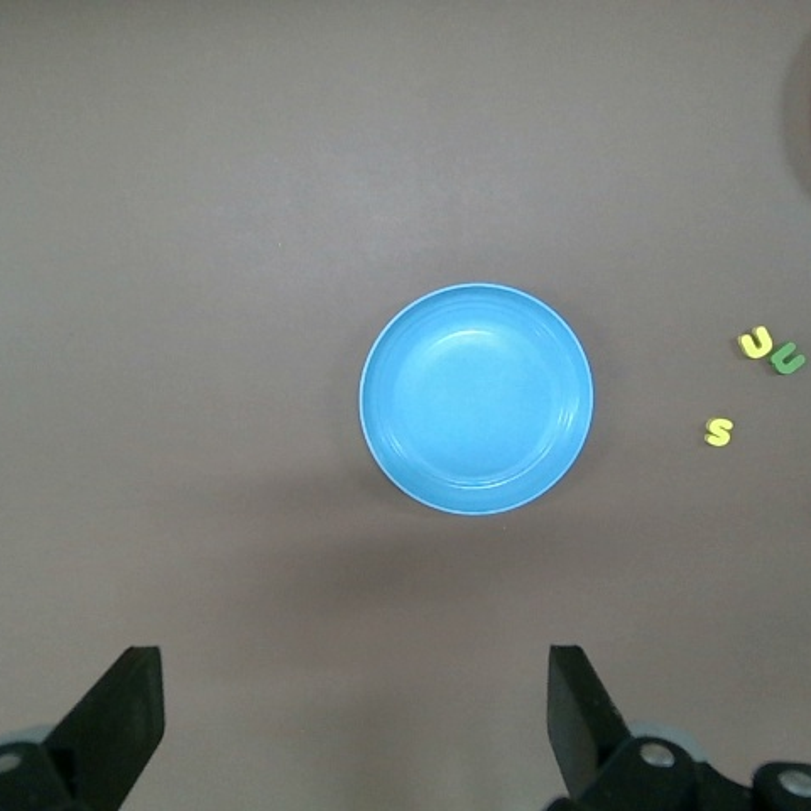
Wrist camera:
Tell me if the blue plate would slide into a 5in opening without touching the sides. -> no
